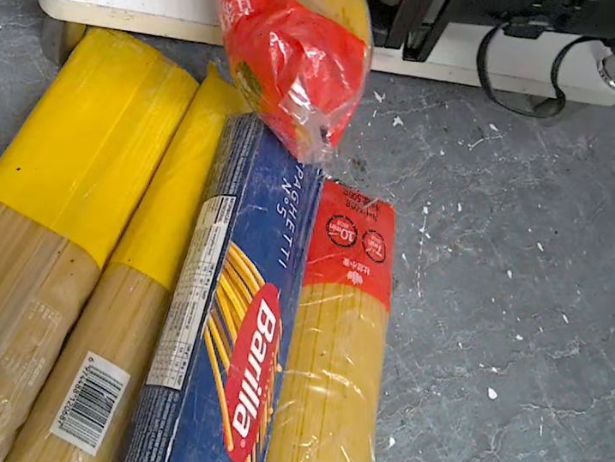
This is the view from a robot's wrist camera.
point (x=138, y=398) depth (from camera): 27 centimetres
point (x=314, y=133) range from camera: 29 centimetres
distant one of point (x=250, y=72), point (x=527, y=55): point (x=527, y=55)
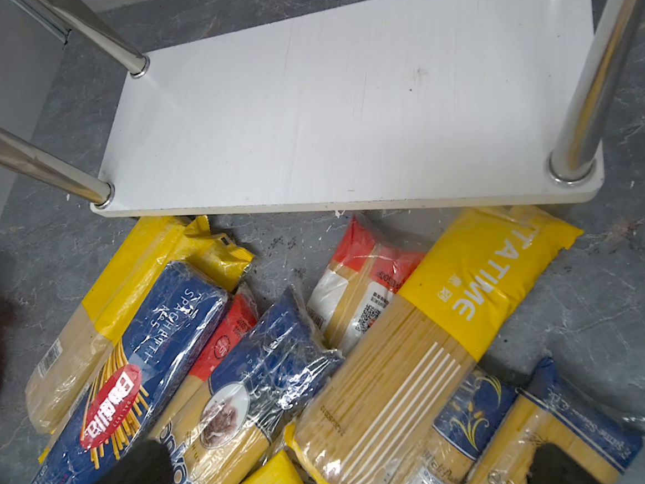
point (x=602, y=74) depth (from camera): 16 centimetres
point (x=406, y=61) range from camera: 33 centimetres
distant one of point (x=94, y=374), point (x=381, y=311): point (x=94, y=374)
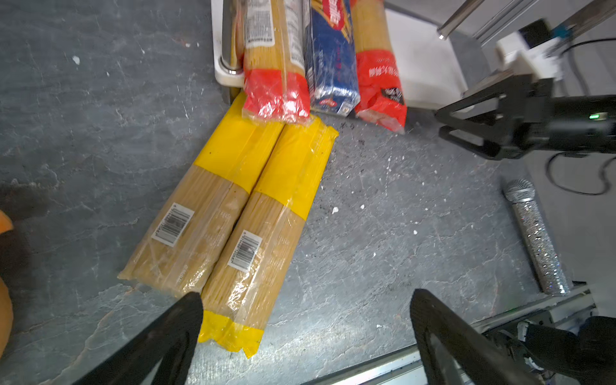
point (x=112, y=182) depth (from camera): 24 centimetres
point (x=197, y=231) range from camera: 23 centimetres
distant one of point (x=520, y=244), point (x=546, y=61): point (x=520, y=244)
